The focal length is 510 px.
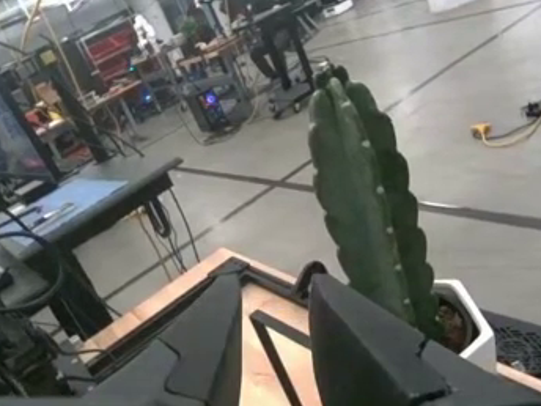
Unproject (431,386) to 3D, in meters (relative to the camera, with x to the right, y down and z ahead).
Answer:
(0.019, 0.022, 0.062)

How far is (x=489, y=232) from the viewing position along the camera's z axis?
2335 mm

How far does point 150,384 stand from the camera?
5.9 centimetres

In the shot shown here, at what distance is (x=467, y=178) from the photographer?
2.818 m

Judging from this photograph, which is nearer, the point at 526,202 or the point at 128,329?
the point at 128,329

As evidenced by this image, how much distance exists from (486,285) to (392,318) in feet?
7.002

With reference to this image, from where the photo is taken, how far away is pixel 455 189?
108.28 inches

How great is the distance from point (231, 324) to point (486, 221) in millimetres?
2532

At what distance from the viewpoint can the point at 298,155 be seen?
4040mm

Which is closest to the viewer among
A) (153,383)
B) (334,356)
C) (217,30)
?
(153,383)

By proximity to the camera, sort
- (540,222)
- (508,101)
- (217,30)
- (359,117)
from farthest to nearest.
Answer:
(217,30) > (508,101) > (540,222) > (359,117)

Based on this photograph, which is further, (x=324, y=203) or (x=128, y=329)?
(x=128, y=329)

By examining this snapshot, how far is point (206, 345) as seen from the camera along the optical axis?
0.233ft

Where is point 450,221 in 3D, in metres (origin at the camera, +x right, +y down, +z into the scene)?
(0.856, 0.088, 2.522)

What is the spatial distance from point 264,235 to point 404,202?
2696mm

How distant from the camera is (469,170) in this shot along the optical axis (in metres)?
2.879

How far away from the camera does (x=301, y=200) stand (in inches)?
130.54

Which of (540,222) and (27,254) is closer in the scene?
(27,254)

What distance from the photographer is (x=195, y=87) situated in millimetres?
5198

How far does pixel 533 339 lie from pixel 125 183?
3.046ft

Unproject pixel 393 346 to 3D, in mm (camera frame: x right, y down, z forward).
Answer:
(17, 20, 73)

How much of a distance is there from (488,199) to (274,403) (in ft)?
7.298

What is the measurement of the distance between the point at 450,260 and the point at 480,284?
0.214 metres
